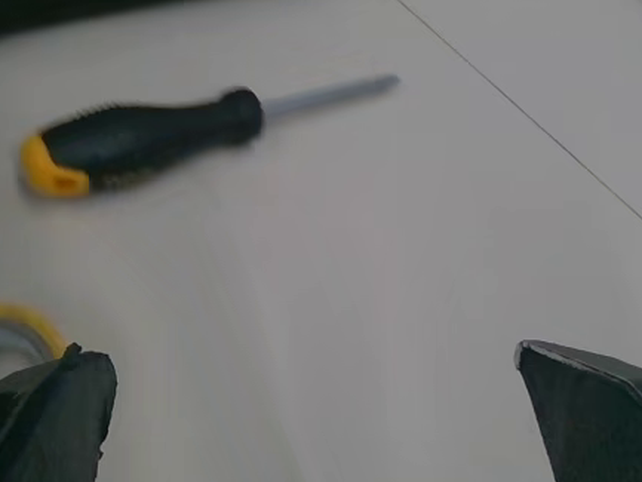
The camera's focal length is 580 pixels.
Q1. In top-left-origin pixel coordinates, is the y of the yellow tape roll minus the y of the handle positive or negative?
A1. positive

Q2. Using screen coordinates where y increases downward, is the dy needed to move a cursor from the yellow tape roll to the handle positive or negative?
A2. negative

